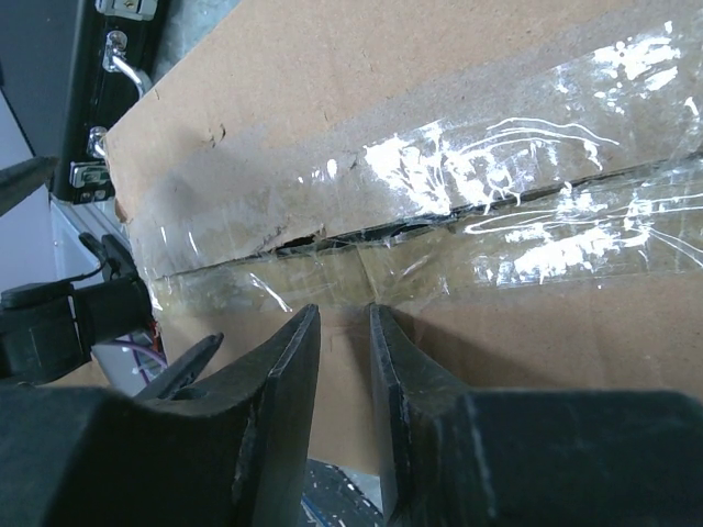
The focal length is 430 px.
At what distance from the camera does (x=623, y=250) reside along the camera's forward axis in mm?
88

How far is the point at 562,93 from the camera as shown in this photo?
0.085m

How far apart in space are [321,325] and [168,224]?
0.310 feet

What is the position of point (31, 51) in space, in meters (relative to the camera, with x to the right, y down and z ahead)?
(-0.295, -0.189, 0.384)

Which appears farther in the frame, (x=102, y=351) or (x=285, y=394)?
(x=102, y=351)

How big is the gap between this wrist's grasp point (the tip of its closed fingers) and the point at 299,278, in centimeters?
2.2

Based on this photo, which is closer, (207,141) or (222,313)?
(207,141)

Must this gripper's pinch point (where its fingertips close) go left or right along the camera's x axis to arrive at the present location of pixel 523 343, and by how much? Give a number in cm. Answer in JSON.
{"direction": "right", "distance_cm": 4.6}

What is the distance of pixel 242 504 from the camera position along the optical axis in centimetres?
6.9

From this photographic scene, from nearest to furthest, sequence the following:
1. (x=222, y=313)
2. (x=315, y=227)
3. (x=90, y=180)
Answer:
(x=315, y=227) < (x=222, y=313) < (x=90, y=180)

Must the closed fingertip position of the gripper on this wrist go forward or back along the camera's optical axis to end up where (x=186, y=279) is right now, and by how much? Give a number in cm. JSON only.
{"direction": "forward", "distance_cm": 5.6}

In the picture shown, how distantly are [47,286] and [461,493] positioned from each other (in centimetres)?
46.5

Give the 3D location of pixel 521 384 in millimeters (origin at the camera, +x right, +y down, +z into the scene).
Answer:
(41, 31, 109)

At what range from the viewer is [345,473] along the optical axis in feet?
1.069

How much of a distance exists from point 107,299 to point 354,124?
41.4 centimetres

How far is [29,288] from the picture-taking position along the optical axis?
38.4cm

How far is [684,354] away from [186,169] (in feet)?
0.567

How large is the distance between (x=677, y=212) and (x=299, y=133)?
0.321ft

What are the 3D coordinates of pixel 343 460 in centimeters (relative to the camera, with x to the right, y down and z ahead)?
(-0.6, 7.3, 15.8)

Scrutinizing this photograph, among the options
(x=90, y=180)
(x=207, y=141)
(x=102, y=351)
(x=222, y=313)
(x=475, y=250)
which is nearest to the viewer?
(x=475, y=250)

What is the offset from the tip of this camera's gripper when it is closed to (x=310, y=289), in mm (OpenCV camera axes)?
(-12, -8, 5)

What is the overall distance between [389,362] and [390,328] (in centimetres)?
2.6

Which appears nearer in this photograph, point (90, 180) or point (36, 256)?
point (90, 180)

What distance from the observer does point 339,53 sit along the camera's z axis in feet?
0.378

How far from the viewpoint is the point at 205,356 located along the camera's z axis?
0.573ft

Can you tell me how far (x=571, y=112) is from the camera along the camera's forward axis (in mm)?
85

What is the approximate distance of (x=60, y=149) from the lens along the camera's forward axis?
39.5cm
